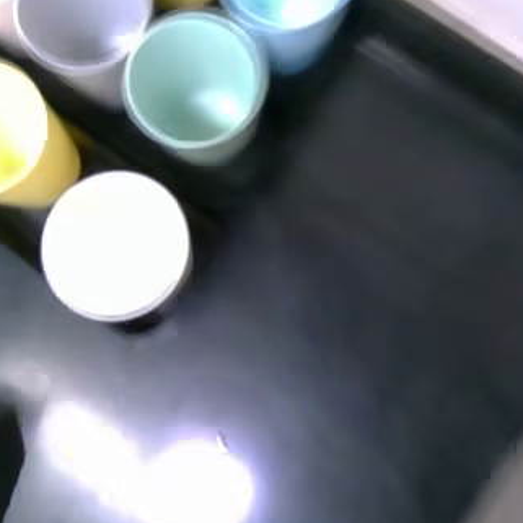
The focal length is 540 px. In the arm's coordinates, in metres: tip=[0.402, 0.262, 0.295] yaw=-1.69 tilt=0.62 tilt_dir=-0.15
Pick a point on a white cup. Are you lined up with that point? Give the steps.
White cup: at (114, 243)
Spot straight below the gripper: (272, 353)
Gap right in the image ≈ -0.090 m
Gap up in the image ≈ 0.063 m
Image right, in the arm's axes = (cos(yaw), sin(yaw)) = (cos(-1.69), sin(-1.69)) = (-0.119, -0.993)
Image up, in the arm's axes = (-sin(yaw), cos(yaw)) = (0.993, -0.119)
Move = gap right × image right + gap up × image up = -0.090 × (-0.119, -0.993) + 0.063 × (0.993, -0.119) = (0.073, 0.082) m
New position = tip + move = (0.402, 0.262) + (0.073, 0.082) = (0.475, 0.344) m
Length of the move = √(0.073² + 0.082²) = 0.110 m
Lined up (within 0.02 m)? 0.110 ≥ 0.02, so no
